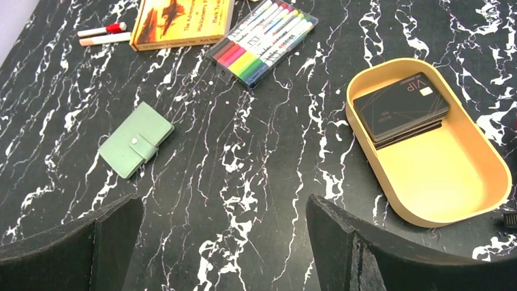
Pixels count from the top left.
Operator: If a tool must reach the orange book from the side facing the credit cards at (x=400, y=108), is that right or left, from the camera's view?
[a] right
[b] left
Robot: [a] right
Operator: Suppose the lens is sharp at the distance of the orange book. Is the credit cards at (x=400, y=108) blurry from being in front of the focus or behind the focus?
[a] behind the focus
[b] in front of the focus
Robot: [b] in front of the focus
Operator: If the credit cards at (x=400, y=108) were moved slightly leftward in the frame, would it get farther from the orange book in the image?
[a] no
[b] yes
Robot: [a] no
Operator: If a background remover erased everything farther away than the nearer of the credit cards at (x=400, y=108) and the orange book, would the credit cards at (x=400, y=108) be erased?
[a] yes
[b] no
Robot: [b] no
